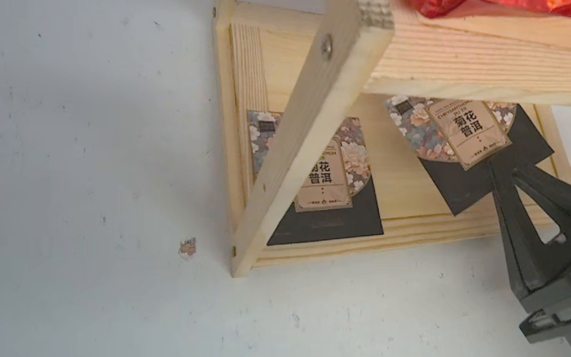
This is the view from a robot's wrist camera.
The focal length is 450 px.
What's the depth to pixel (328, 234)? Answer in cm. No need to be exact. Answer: 32 cm.
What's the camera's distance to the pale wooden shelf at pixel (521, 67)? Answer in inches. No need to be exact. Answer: Maybe 5 in.
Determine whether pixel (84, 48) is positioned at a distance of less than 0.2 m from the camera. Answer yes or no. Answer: no
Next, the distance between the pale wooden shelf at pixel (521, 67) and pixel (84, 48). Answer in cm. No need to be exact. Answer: They're about 29 cm apart.
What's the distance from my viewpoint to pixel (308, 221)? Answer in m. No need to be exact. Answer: That's 0.32 m.
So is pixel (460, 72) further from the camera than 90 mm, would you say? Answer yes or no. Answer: yes
